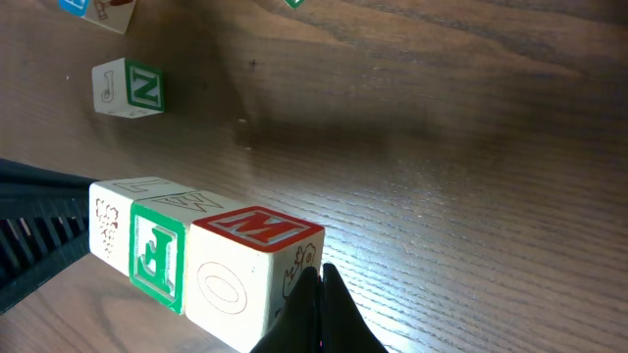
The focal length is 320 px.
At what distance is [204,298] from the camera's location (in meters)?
0.092

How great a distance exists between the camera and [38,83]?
27.0cm

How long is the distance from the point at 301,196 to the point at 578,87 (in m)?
0.138

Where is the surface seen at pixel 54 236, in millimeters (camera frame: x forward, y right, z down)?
(128, -104, 25)

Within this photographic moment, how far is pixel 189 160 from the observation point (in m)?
0.211

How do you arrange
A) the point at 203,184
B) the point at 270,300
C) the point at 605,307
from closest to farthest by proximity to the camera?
1. the point at 270,300
2. the point at 605,307
3. the point at 203,184

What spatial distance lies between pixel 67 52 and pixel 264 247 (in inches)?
10.95

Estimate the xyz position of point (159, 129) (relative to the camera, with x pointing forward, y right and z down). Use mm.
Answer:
(221, -106, -32)

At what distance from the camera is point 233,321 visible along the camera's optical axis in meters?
0.087

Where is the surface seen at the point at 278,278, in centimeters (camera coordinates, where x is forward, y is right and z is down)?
(8.5, -0.9, 2.8)

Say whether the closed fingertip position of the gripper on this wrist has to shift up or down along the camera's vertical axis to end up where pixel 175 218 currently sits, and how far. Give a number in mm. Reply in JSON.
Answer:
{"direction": "up", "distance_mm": 22}

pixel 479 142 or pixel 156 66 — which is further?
pixel 156 66

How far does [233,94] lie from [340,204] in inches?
3.76

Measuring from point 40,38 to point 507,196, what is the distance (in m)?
0.364

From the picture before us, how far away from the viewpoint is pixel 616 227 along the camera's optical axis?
13.1cm

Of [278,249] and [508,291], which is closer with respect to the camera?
[278,249]

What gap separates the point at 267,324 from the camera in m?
0.084

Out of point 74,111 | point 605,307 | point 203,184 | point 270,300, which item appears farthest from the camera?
point 74,111

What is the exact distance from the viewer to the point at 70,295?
26.2 cm

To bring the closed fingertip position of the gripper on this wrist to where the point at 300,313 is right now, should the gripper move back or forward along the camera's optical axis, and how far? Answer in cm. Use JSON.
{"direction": "back", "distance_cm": 3.0}

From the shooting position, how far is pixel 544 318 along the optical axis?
141 mm

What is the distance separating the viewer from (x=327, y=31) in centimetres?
17.4

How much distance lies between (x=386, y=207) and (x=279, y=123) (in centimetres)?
7.7

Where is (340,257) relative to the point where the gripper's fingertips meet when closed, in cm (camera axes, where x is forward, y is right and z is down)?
(8.0, 1.7, 1.0)

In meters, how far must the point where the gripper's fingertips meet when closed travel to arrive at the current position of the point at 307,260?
0.009

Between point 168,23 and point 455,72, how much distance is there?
0.612ft
